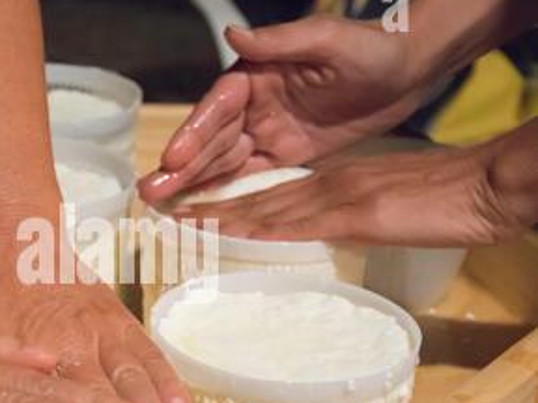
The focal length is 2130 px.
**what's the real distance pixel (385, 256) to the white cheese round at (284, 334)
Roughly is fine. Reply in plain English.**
Measured point to point, pixel (385, 256) and the white cheese round at (284, 334) are 21 centimeters apart.

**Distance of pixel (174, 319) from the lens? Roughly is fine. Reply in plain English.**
Seen from the camera, pixel (174, 319) lies at a depth of 108 centimeters.

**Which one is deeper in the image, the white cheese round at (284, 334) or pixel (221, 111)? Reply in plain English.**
Out of pixel (221, 111) and the white cheese round at (284, 334), the one further from the camera is pixel (221, 111).

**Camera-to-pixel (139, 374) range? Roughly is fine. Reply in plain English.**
The distance between the lens and pixel (139, 374) is 99 centimeters.

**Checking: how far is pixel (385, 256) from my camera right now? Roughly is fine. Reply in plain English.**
Measured from the camera, pixel (385, 256) is 125 centimeters away.

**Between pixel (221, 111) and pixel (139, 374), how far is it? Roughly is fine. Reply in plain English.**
The segment joining pixel (139, 374) and pixel (221, 111) has a length of 32 centimeters.

